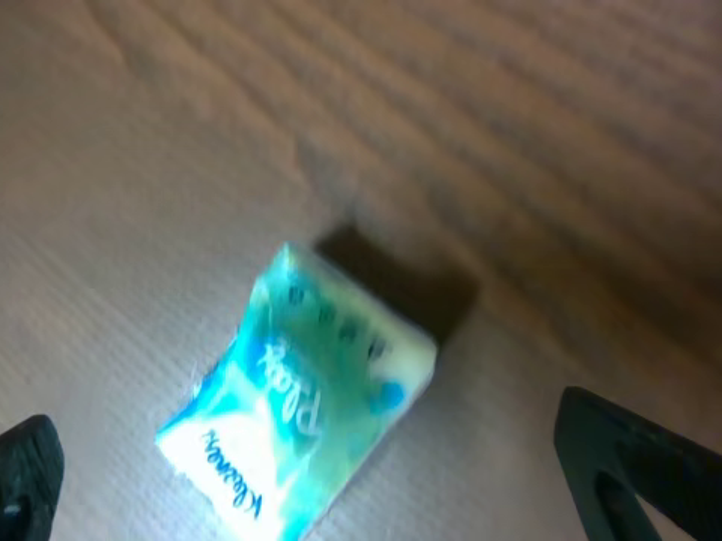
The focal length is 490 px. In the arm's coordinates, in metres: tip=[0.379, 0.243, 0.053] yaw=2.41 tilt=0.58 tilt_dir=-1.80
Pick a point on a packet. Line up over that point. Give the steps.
Packet: at (319, 376)
Going straight down, the gripper lands at: (329, 414)
Offset right in the image ≈ -0.003 m
Offset up in the image ≈ 0.009 m
Image right, in the arm's axes = (cos(yaw), sin(yaw)) = (cos(2.41), sin(2.41)) = (-0.744, 0.668)
Image up, in the arm's axes = (-sin(yaw), cos(yaw)) = (-0.668, -0.744)
Move = offset right * image right + offset up * image up = -0.003 * (-0.744, 0.668) + 0.009 * (-0.668, -0.744) = (-0.004, -0.009) m
Target = tip + move = (0.379, 0.243) + (-0.004, -0.009) = (0.375, 0.234) m
Distance to move = sqrt((-0.004)^2 + (-0.009)^2) = 0.010 m
Lined up already (within 0.02 m)? 0.010 < 0.02, so yes
